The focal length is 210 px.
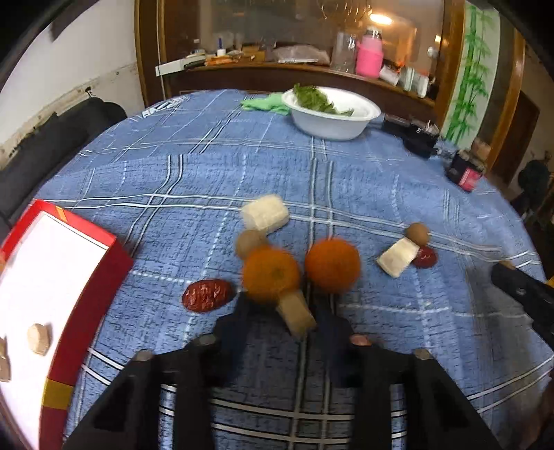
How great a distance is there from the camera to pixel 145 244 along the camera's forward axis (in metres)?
0.15

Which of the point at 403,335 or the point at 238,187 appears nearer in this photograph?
the point at 403,335

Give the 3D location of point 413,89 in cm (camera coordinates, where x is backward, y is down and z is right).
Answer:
(-41.6, -47.5, 41.1)

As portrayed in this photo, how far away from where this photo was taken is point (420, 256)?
0.459ft

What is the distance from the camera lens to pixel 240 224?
0.545 ft

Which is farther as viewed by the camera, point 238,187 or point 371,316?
point 238,187

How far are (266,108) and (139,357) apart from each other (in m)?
0.43

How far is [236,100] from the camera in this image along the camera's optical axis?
15.84 inches

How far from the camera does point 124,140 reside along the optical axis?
0.959 ft

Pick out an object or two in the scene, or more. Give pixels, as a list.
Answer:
- red box (52,277)

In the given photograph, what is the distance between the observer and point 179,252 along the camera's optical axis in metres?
0.15

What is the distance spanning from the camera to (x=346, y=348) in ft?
0.25

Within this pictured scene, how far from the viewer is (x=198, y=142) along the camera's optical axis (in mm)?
262

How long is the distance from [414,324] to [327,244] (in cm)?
8.5

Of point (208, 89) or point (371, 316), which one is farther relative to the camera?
point (208, 89)

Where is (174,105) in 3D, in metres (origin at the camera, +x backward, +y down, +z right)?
(-0.386, -0.337, -0.249)

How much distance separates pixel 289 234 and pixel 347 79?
62.6cm

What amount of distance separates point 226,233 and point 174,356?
10.5 cm
